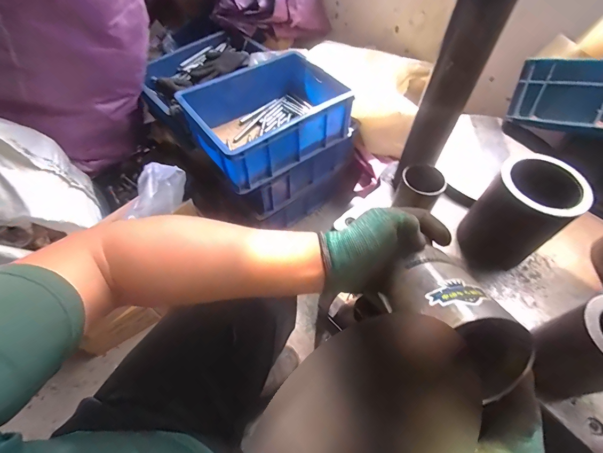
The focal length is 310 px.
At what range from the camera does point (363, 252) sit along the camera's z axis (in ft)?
1.059

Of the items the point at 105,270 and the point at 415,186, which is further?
the point at 415,186

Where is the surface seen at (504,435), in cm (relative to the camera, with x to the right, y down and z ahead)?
(16.5, 17.0, 25.6)

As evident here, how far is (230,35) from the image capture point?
107.6cm

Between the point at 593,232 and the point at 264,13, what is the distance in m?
1.044

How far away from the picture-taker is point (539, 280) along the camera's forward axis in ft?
1.670

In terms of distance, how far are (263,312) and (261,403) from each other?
435 millimetres

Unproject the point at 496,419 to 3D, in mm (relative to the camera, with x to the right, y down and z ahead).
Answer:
(166, 163, 267)

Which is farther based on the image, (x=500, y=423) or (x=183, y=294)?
(x=183, y=294)

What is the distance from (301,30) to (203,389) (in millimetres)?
1116

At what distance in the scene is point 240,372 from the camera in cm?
43.7

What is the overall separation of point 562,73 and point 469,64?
0.331 metres

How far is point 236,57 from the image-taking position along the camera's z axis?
39.49 inches

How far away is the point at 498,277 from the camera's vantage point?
51.2 centimetres

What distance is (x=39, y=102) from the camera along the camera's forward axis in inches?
32.12

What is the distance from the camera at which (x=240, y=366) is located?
1.434 ft

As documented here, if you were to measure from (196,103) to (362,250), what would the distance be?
743mm

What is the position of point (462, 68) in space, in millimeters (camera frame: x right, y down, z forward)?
(217, -212, 423)

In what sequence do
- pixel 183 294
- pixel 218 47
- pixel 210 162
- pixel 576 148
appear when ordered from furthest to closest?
1. pixel 218 47
2. pixel 210 162
3. pixel 576 148
4. pixel 183 294

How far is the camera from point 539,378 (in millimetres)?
418

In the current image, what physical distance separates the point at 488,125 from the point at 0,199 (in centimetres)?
108.1

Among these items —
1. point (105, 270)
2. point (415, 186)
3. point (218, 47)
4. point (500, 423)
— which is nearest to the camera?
point (500, 423)

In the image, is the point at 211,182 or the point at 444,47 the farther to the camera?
the point at 211,182
